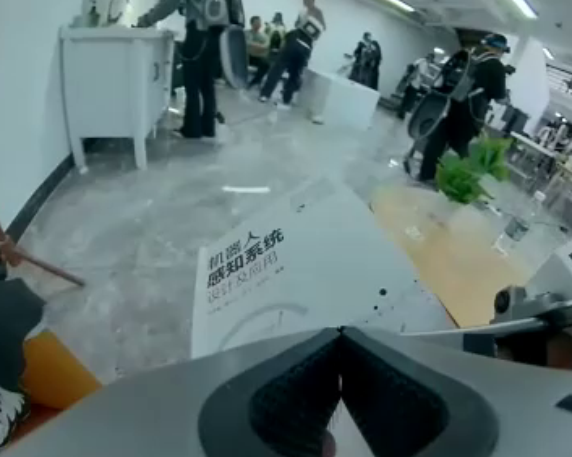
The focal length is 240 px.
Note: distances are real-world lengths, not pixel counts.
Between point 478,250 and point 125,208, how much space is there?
4.653 feet

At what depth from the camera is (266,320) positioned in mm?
176

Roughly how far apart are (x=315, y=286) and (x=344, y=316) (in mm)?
32

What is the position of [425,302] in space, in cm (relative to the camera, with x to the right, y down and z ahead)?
(8.2, 4.7, 13.0)

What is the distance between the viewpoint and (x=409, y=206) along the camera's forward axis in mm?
655

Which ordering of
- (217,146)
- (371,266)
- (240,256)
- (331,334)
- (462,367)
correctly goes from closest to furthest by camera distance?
(462,367)
(331,334)
(371,266)
(240,256)
(217,146)

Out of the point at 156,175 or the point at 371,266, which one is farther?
the point at 156,175

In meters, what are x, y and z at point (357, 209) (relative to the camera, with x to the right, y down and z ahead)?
(0.058, -0.015, 0.194)

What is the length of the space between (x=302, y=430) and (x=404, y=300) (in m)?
0.093

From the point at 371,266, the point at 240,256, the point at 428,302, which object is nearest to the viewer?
the point at 428,302

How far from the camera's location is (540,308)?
82mm

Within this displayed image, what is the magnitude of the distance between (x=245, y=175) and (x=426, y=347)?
61.21 inches

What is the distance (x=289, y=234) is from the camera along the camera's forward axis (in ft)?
0.696

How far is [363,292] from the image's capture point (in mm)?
152

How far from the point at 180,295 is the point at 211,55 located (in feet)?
5.486

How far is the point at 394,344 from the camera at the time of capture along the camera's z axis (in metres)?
0.083

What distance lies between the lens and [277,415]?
0.072 m

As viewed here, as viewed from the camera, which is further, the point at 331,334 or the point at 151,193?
the point at 151,193

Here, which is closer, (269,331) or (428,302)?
(428,302)

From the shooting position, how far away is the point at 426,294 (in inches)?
5.19

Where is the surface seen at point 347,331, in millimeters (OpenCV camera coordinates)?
(25, 44, 99)

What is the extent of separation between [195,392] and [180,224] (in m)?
1.145

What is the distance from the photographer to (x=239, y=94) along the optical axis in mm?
3024
